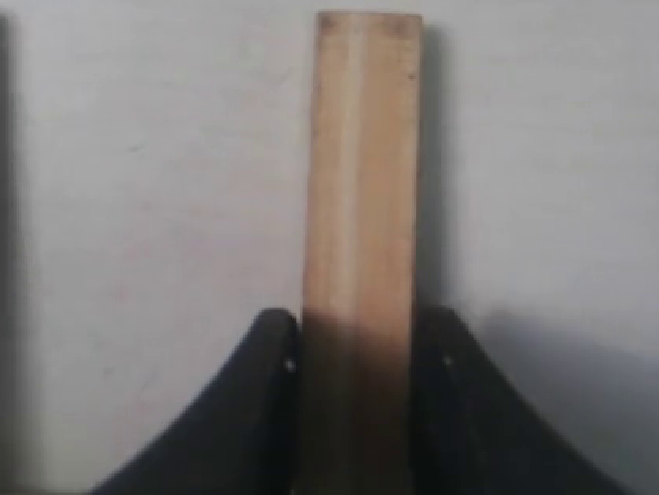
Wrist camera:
point 305,434 distance from the wooden stick at 361,181 - 3.9 centimeters.
the wooden stick at 361,181 depth from viewpoint - 11.0 centimeters.
viewer distance to point 490,196 - 13.3 centimeters.
farther from lens, point 33,343 or point 305,434 - Point 33,343.
